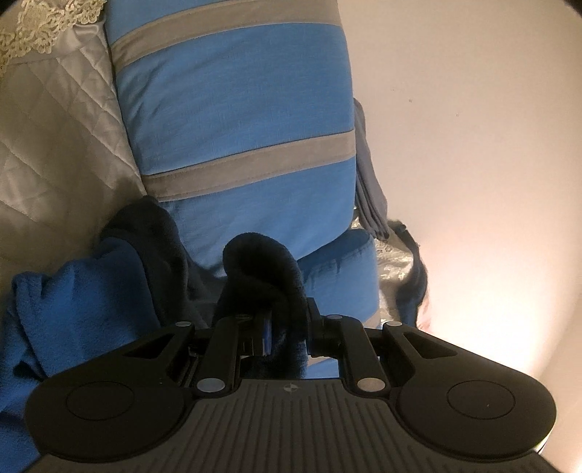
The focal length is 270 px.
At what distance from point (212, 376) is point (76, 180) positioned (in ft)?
0.878

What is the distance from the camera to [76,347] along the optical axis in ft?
0.446

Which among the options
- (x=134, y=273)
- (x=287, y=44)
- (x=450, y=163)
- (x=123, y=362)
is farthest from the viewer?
(x=450, y=163)

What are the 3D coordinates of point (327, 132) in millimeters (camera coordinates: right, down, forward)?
(51, -156, 353)

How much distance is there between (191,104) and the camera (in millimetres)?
272

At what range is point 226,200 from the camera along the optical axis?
0.343m

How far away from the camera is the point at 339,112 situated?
1.139 feet

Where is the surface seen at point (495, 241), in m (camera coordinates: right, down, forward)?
(0.754, -0.013, 0.792)

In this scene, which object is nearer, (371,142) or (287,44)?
(287,44)

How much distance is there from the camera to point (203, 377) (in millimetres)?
62

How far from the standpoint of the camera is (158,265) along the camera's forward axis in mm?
244

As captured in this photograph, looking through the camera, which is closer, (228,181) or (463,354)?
(463,354)

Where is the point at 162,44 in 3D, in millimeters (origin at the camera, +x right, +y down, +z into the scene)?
(-148, -231, 223)

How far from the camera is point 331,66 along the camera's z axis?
30.6 cm

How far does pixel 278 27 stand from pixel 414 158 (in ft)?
1.884

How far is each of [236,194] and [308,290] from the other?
20.6 centimetres

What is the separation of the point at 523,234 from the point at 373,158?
736 mm

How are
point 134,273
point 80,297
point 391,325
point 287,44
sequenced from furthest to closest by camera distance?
point 287,44 → point 134,273 → point 80,297 → point 391,325

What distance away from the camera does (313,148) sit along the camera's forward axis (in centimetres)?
35.5

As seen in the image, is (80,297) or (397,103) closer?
(80,297)

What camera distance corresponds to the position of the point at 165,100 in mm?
263

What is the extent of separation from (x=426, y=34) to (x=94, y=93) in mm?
820

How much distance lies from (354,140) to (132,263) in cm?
34.5
